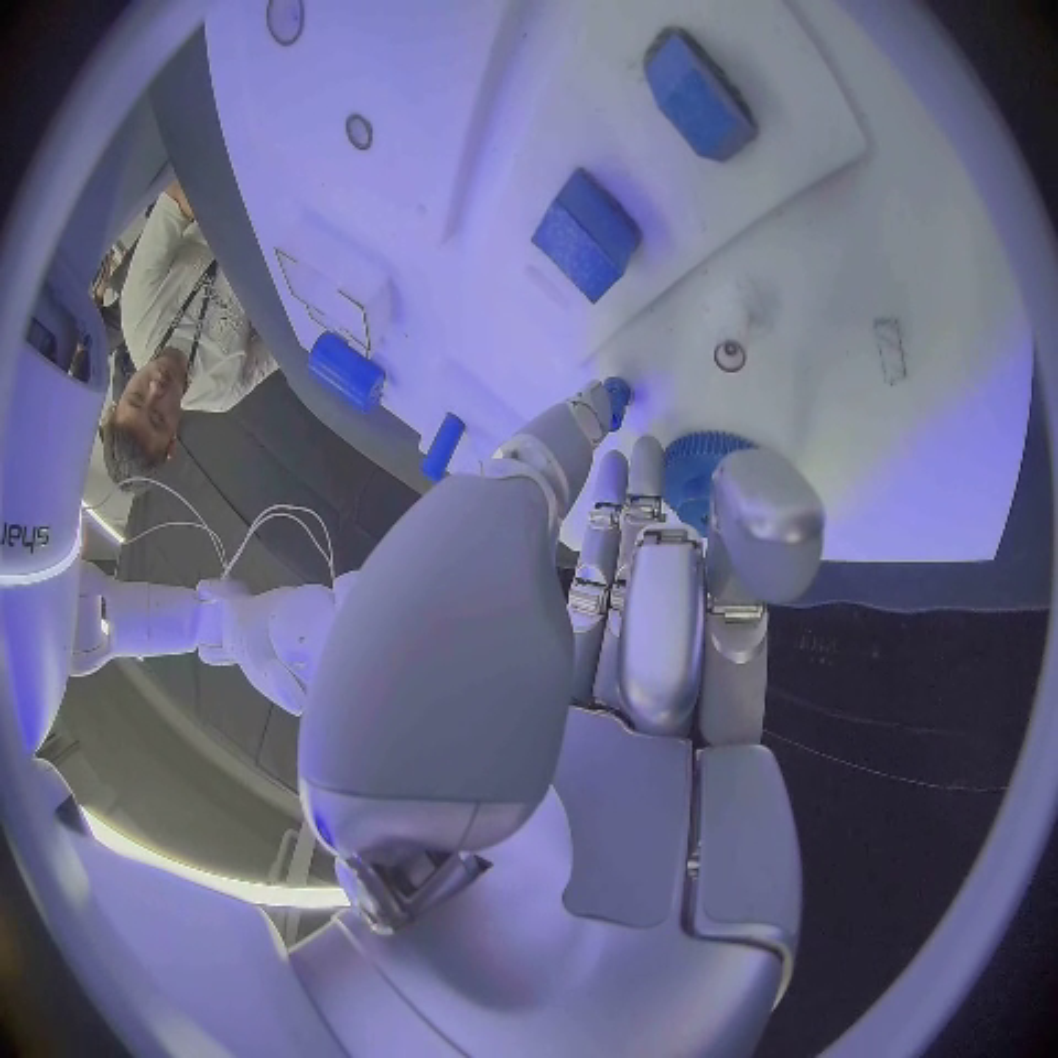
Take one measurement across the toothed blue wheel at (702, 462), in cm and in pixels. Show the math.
Real size: about 3.5 cm
Opposite edges: (675, 509), (719, 433)
Size in the image = sqrt((719 - 675)^2 + (509 - 433)^2) = 88 px
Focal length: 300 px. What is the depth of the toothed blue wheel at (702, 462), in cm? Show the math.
Distance from the camera = focal length * real size / size in the image = 300 * 3.5 / 88 = 11.9 cm
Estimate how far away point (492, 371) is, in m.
0.15
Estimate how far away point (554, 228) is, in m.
0.06
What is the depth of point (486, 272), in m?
0.10
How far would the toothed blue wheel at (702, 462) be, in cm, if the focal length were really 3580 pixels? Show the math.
Distance from the camera = focal length * real size / size in the image = 3580 * 3.5 / 88 = 142.4 cm
